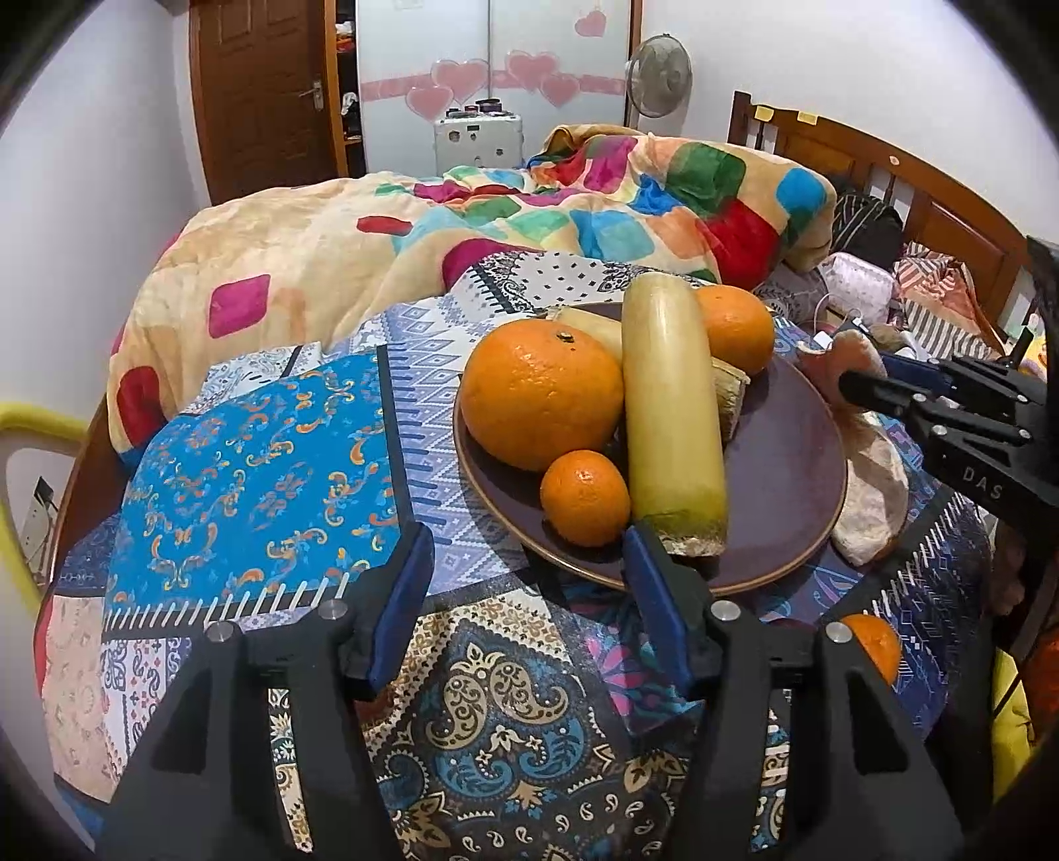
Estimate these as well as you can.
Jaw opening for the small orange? Around 0.029 m.
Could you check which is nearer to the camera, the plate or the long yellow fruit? The long yellow fruit.
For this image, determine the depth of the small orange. Around 0.127 m.
